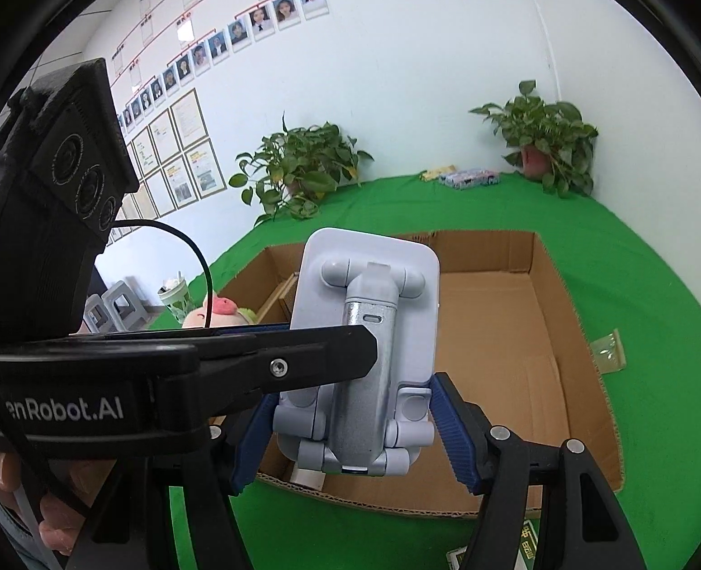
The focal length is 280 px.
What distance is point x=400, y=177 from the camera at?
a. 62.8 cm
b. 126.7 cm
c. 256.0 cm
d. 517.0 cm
b.
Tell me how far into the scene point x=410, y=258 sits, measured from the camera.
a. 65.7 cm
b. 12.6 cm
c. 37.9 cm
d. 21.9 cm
b.
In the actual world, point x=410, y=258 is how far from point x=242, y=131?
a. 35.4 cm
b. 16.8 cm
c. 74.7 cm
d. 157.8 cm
d.
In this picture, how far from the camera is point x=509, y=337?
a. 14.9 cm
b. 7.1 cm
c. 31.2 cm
c.
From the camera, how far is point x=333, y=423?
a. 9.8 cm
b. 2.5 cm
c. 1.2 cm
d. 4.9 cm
a.
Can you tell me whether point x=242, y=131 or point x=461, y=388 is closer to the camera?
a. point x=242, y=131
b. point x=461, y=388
b.
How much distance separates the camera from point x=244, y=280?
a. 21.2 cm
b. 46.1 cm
b.
